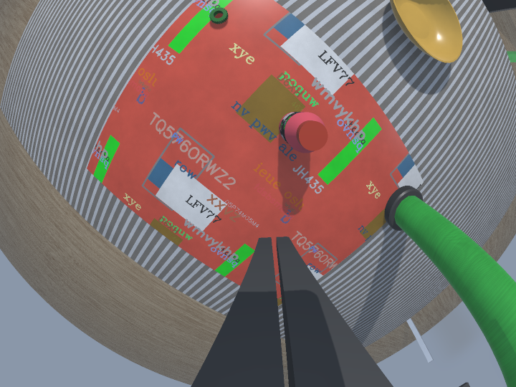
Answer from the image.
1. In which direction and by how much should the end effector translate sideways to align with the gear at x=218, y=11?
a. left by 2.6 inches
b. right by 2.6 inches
a
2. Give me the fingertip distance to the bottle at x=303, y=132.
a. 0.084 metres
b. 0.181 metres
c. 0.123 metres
c
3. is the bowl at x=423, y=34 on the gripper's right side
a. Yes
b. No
a
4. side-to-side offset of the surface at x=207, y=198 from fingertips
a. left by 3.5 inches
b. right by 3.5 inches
a
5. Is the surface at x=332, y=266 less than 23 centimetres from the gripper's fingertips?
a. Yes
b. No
b
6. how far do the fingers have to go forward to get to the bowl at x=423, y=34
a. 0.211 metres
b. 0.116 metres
a
